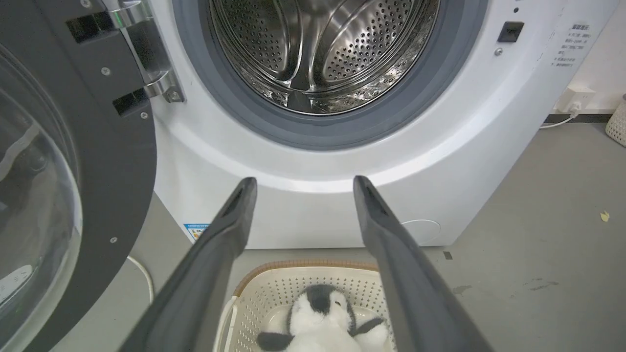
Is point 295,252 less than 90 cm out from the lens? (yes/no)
yes
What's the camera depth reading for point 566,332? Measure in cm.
roughly 43.2 cm
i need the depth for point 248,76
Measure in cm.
roughly 38.2 cm
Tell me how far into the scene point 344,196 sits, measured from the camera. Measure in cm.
roughly 42.6 cm
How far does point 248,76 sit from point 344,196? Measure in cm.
roughly 25.8 cm
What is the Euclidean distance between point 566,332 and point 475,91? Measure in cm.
roughly 53.5 cm
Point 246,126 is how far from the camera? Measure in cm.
roughly 35.0 cm
